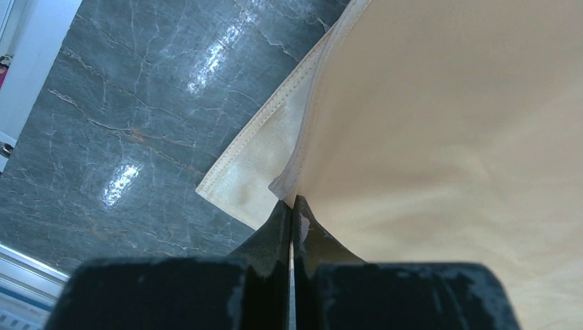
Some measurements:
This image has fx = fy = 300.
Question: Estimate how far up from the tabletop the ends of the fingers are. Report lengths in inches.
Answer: 1.6 inches

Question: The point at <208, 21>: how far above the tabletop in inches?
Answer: 0.0 inches

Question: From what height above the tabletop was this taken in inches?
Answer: 6.1 inches

